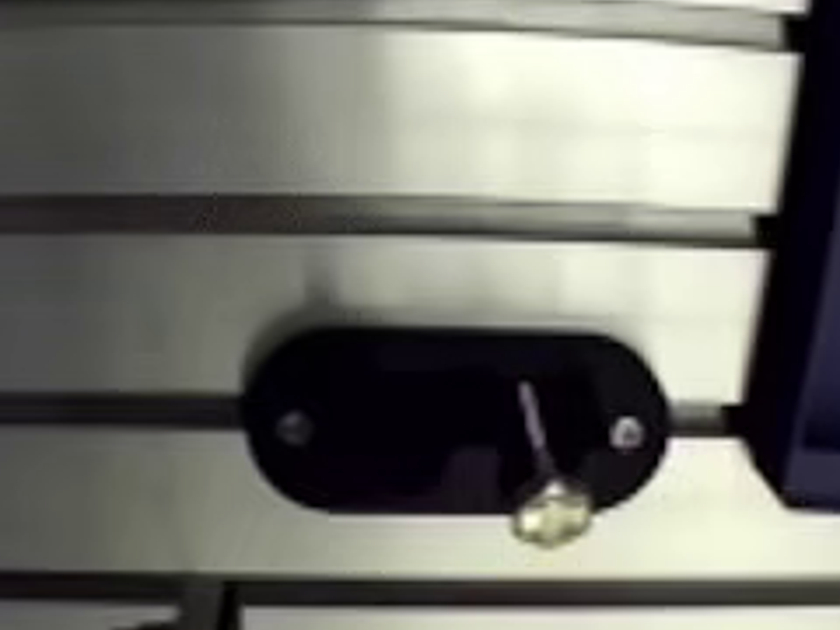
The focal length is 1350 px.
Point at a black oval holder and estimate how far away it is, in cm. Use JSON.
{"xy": [379, 411], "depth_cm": 31.9}
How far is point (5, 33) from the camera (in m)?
0.30
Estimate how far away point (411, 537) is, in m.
0.35
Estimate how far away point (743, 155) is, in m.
0.31
